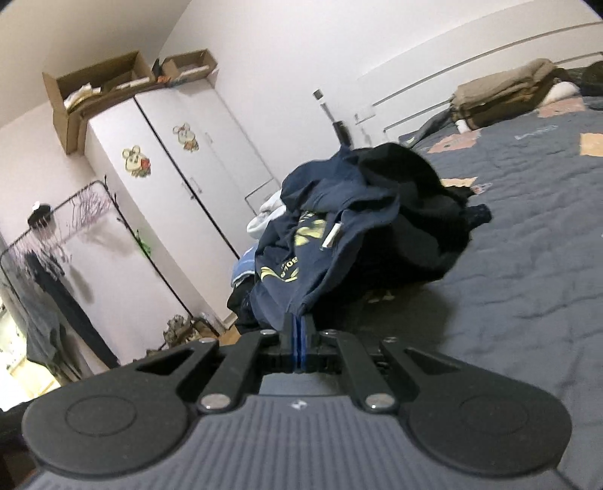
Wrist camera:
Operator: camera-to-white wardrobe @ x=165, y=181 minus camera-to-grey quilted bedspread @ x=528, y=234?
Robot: 1.41 m
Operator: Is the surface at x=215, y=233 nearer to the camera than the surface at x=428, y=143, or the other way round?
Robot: the surface at x=428, y=143
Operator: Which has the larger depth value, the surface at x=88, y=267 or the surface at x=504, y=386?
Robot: the surface at x=88, y=267
